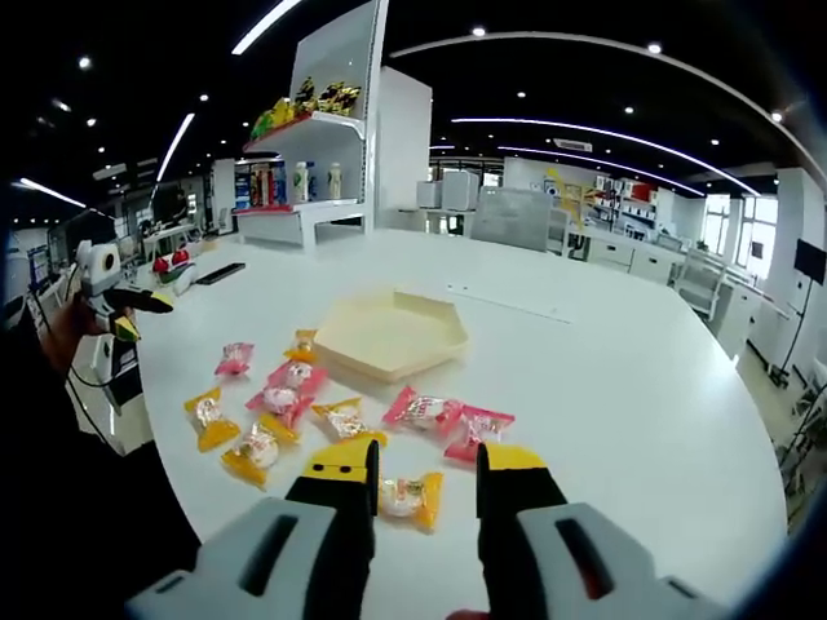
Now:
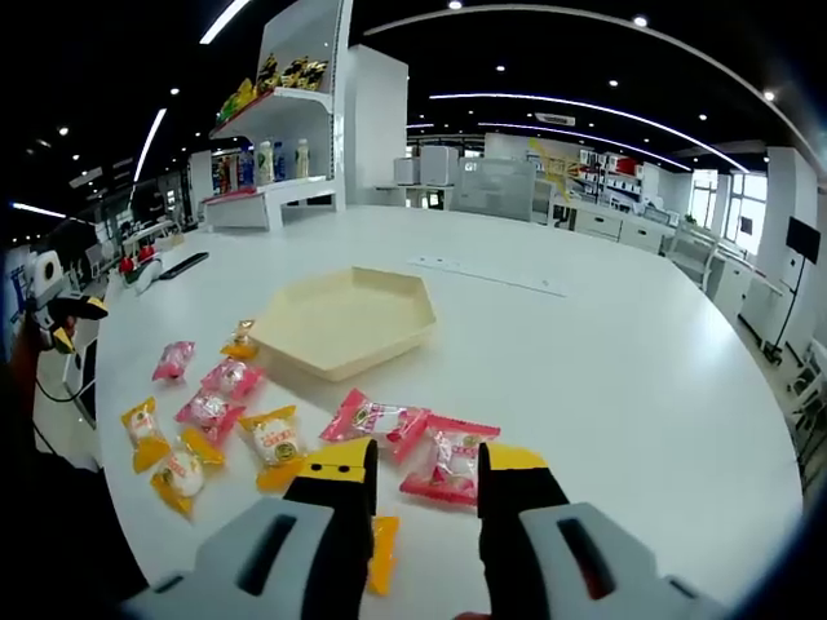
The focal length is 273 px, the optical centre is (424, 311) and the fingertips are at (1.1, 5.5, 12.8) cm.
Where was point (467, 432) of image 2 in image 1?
[491, 417]
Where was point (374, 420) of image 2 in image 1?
[424, 407]
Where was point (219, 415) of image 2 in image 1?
[293, 403]
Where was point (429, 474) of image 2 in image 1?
[466, 443]
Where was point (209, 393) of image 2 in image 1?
[278, 386]
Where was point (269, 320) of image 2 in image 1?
[330, 331]
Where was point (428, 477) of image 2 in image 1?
[465, 445]
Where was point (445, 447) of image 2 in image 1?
[476, 425]
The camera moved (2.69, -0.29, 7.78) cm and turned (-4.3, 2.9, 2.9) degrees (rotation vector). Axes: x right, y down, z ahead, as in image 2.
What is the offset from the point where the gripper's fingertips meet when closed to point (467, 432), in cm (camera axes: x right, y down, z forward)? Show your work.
In image 1: (491, 417)
Lens distortion: small
Without the rotation = (491, 417) rotated by (4.3, -2.9, -2.9) degrees = (480, 390)
Disparity in y = 390 - 432 = -42 px
Pixels from centre = 390 - 311 = 79 px
Depth = (focal length * move down - pixels from centre * move ahead) / disparity = (273 * (-0.29) - 79 * 7.78) / (-42) = (-79.17 - 614.62) / (-42) = -693.79 / (-42) = 16.5 cm
Right of the camera ≈ 2.8 cm
Down from the camera ≈ 8.0 cm
Offset = (right, down, depth) - fingertips = (2.8, 8.0, 16.5) - (1.1, 5.5, 12.8) = (1.7, 2.5, 3.7) cm
Between the fingers? no
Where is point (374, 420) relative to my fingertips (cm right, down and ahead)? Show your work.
In image 1: (424, 407)
Lens distortion: too large to triangulate
Estimated depth ≈ 17.4 cm
Right of the camera ≈ -3.5 cm
Down from the camera ≈ 7.5 cm
Offset = (right, down, depth) - fingertips = (-3.5, 7.5, 17.4) - (1.1, 5.5, 12.8) = (-4.6, 2.0, 4.6) cm
Between the fingers? no
